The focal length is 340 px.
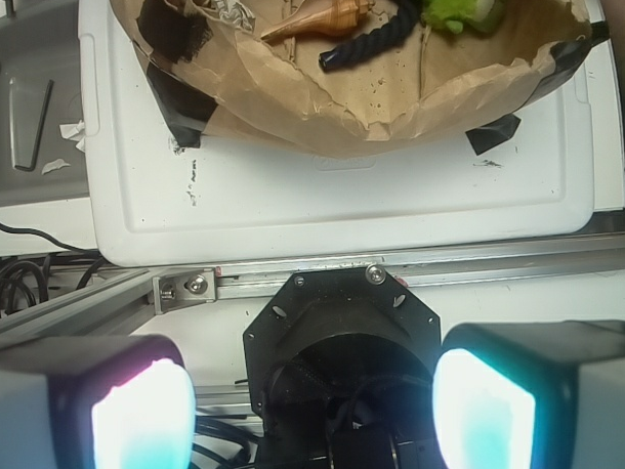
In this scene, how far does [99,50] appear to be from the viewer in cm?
25.1

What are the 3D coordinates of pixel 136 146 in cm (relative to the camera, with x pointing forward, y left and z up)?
(25.3, 13.5, 6.8)

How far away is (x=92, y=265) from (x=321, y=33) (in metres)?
0.254

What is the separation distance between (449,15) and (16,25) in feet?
1.193

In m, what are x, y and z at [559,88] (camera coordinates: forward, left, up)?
(0.269, -0.207, 0.122)

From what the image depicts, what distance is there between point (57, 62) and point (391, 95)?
0.913ft

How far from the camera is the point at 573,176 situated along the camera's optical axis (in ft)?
0.875

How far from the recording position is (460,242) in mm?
261

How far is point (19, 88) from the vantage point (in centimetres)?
25.8

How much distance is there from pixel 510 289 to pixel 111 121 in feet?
1.111

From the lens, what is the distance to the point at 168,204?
25.2 cm

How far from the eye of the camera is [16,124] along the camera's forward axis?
10.16 inches

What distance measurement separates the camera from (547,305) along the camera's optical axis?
0.264m

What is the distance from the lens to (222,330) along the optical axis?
9.99 inches
